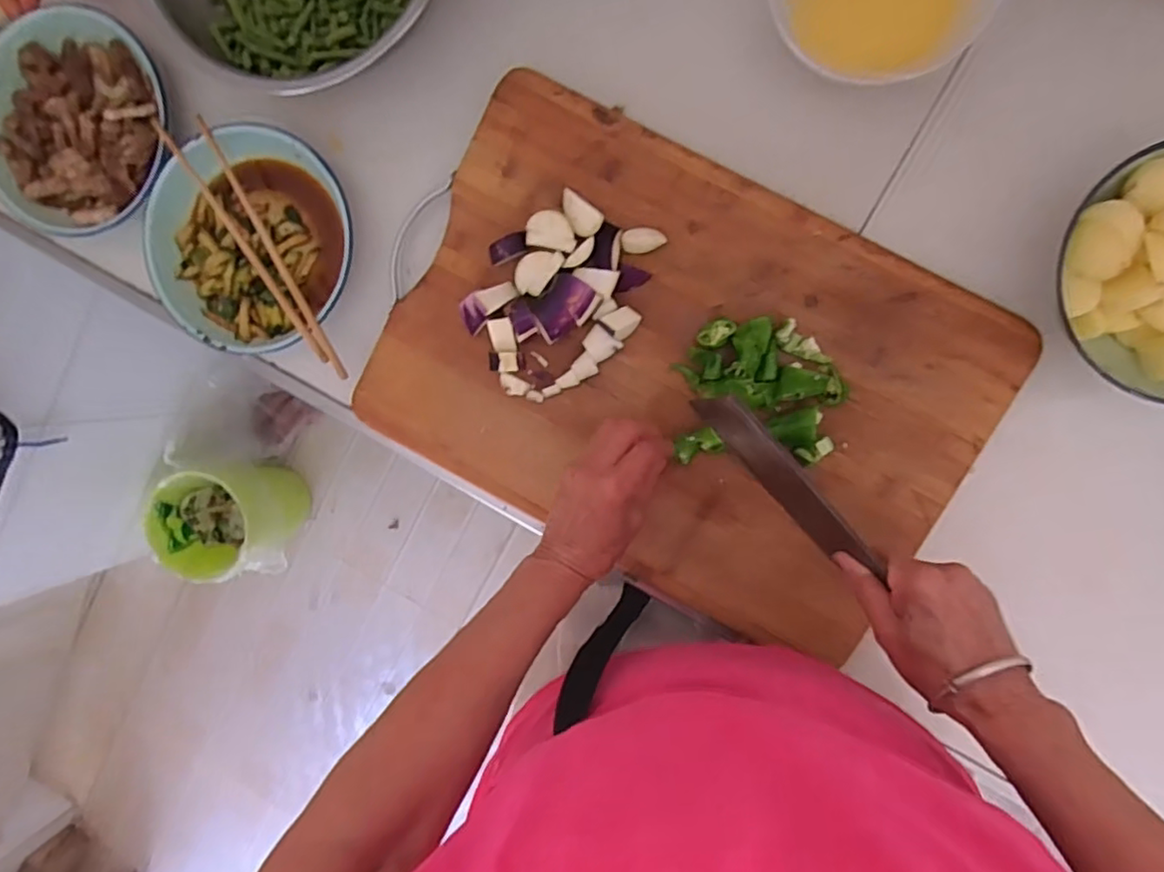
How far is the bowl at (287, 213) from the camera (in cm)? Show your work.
Edges: (248, 123), (248, 354)
Actual span ≈ 20.7 cm
Span in the image = 354 - 123 = 231 px
Focal length ≈ 620 px
Depth = focal length · actual span / span in the image = 620 · 20.7 / 231 = 55.6 cm
